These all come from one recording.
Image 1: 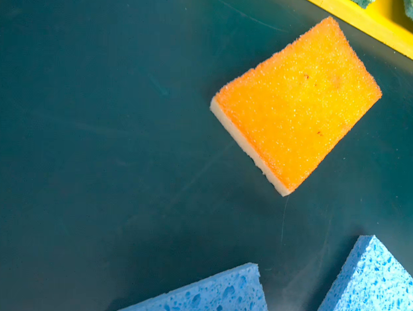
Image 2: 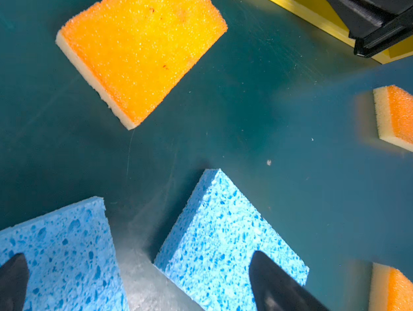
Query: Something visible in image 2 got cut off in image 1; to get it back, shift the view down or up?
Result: down
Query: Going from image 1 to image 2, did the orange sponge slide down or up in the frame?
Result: up
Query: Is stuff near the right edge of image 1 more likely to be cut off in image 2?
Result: no
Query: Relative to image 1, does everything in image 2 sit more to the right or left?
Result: left
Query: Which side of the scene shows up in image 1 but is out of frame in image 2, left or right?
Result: left
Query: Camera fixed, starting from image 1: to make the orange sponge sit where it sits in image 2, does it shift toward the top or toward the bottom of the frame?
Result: toward the top
